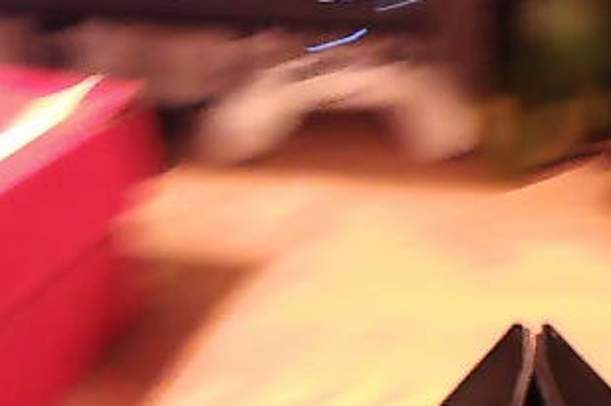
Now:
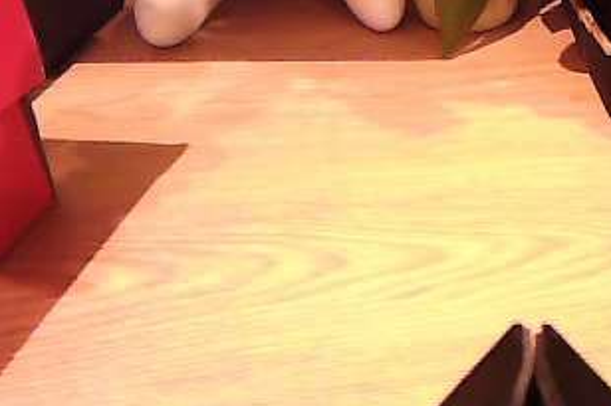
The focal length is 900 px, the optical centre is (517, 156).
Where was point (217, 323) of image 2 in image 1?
out of view
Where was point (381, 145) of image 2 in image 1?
[447, 276]
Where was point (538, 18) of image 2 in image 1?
[599, 156]
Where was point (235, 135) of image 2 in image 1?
[311, 256]
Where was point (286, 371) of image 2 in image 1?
out of view
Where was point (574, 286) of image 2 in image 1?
out of view
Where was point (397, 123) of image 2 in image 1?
[462, 254]
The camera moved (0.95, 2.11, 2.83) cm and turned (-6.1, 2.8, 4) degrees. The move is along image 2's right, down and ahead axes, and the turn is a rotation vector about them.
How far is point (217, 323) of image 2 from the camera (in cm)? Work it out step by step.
Match in image 1: out of view, so can't triangulate
Estimated depth ≈ 33.4 cm
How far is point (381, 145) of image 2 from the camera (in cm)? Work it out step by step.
Match in image 1: (447, 276)
Lens distortion: small
Without the rotation = (447, 276) rotated by (6.1, -2.8, -4) degrees = (409, 186)
Disparity in y = 186 - 145 = 41 px
Pixels from centre = 186 - 156 = 30 px
Depth = (focal length · move down - pixels from centre · move ahead) / disparity = (900 · 2.11 - 30 · 2.83) / 41 = (1899 - 84.9) / 41 = 1814.1 / 41 = 44.2 cm
